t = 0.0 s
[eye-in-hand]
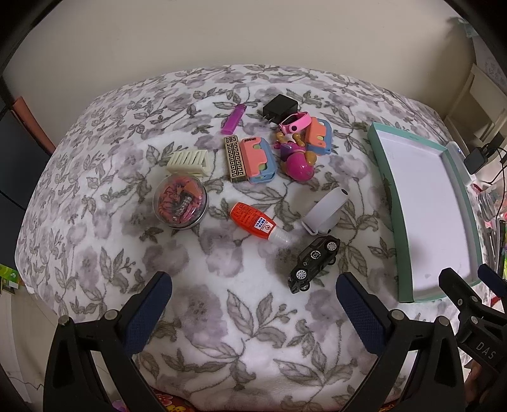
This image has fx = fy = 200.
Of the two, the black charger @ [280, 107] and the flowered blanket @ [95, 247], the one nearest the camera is the flowered blanket.
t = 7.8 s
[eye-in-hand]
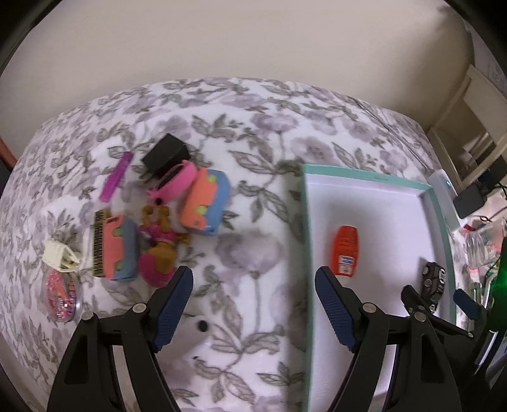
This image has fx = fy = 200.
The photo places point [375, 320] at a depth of six centimetres.
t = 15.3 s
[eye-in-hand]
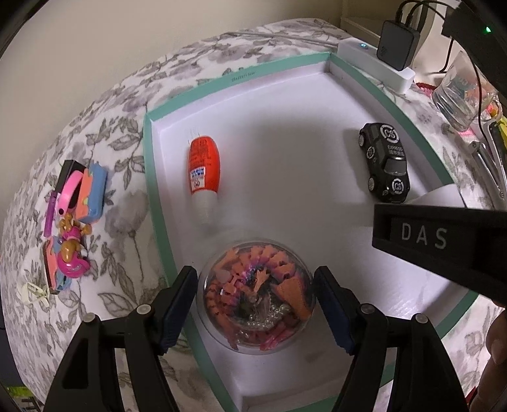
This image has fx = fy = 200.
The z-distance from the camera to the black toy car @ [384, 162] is twelve centimetres.
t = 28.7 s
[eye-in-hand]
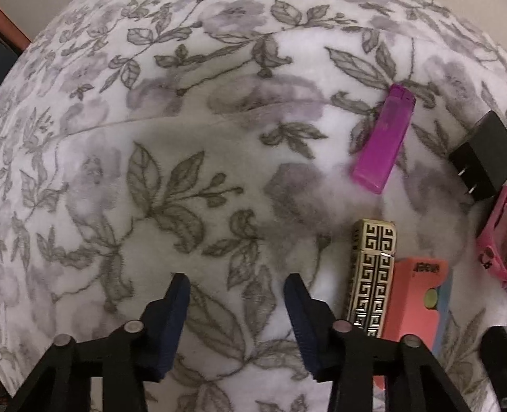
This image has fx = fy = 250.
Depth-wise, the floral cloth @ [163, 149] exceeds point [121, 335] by eight centimetres.
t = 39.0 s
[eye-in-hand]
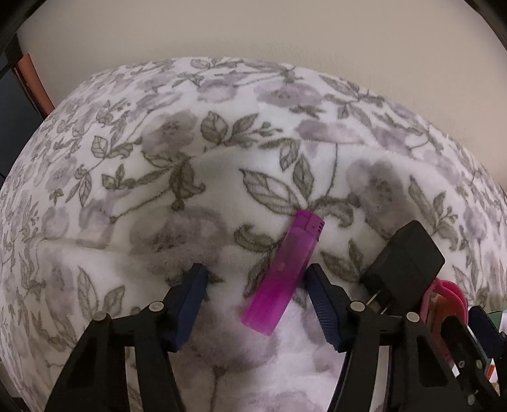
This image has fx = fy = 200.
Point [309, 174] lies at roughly fifteen centimetres from the camera.
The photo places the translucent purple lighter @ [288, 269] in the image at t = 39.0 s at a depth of eleven centimetres.
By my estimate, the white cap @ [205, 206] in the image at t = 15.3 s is fourteen centimetres from the camera.
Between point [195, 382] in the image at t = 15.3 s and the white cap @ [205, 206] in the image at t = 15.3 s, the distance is fourteen centimetres.
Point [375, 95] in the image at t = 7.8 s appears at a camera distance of thirty-three centimetres.
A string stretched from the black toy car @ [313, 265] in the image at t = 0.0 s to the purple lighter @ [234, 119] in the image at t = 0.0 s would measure twenty-seven centimetres.
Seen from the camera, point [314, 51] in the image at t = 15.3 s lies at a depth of twenty-three centimetres.
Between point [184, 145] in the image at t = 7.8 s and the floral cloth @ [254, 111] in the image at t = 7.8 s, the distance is fourteen centimetres.
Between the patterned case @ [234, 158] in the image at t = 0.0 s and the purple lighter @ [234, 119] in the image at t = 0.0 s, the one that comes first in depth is the patterned case.
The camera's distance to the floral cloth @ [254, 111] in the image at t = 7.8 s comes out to twenty-eight centimetres.
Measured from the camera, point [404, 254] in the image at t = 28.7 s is twelve centimetres away.
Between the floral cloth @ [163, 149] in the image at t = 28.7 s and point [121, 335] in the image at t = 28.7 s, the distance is eleven centimetres.
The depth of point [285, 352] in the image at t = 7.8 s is fifteen centimetres.
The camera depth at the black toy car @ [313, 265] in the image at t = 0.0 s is eighteen centimetres.
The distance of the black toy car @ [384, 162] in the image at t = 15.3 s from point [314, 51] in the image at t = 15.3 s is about twenty-three centimetres.
